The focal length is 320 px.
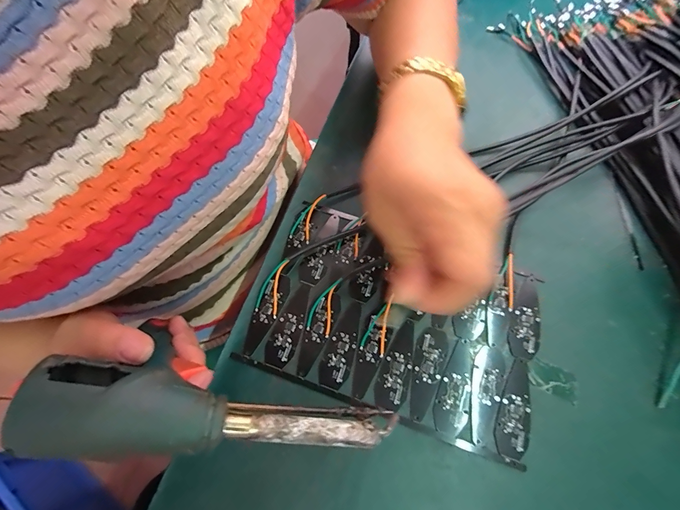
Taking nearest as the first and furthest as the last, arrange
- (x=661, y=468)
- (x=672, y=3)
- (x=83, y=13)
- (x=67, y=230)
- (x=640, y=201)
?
(x=83, y=13), (x=67, y=230), (x=661, y=468), (x=640, y=201), (x=672, y=3)

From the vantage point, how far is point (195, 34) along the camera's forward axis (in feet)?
0.506

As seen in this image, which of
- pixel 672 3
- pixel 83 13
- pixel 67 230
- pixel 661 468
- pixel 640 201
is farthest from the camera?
pixel 672 3

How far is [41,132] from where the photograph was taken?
139 mm

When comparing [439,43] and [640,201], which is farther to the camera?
[640,201]

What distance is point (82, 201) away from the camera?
152mm

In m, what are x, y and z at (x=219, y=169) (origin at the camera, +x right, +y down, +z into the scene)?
(-0.068, -0.048, 0.181)

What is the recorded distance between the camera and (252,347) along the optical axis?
240 mm

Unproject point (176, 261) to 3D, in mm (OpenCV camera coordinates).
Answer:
(-107, 4, 210)

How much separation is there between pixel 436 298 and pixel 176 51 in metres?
0.169

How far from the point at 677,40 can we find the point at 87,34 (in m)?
0.499

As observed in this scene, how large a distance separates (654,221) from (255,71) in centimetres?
35.3

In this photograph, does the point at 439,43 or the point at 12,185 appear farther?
the point at 439,43

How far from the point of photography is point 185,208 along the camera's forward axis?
0.181 meters

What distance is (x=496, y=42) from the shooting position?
0.402m

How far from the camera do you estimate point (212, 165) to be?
178mm

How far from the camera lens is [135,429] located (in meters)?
0.145

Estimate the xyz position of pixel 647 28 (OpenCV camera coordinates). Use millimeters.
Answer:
(326, -240, 342)

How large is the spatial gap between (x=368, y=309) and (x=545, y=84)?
0.333 meters

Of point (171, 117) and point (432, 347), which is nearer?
point (171, 117)

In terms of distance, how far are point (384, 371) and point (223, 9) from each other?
0.235 metres

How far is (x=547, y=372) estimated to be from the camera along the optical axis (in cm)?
23.7

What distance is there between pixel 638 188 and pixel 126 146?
40.6 centimetres
